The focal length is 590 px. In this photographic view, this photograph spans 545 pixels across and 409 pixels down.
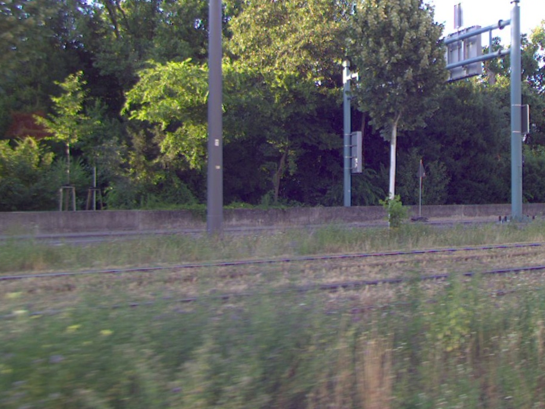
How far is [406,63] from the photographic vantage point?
1481 centimetres

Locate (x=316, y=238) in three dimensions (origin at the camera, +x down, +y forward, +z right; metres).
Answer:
(0.73, 13.21, 1.01)

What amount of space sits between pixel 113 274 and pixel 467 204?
81.9ft

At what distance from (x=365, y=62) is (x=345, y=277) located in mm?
8831

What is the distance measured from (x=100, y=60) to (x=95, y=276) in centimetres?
3369

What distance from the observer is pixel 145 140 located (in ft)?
91.8

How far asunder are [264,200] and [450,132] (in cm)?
1216

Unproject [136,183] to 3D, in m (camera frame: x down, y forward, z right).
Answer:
(-0.90, 26.04, -5.69)

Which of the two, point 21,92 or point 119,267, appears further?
point 21,92

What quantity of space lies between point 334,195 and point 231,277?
2190 centimetres

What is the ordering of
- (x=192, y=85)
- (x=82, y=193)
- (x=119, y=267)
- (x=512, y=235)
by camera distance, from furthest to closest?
(x=82, y=193) → (x=192, y=85) → (x=512, y=235) → (x=119, y=267)

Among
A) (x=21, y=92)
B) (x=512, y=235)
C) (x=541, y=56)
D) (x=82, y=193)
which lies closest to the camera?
(x=512, y=235)

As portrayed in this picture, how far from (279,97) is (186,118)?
434 cm

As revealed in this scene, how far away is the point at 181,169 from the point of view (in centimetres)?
2699

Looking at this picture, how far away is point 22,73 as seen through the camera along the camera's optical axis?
37.7 m

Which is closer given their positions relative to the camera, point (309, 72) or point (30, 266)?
point (30, 266)

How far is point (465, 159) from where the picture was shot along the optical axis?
32838 millimetres

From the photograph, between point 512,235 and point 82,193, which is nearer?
point 512,235

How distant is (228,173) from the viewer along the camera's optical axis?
28874 mm

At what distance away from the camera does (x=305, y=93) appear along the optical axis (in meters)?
27.4

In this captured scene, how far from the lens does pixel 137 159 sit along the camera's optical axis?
84.9ft

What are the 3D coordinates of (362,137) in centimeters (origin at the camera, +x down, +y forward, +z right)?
(-385, 3442, 540)

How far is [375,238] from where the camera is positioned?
12.9 metres
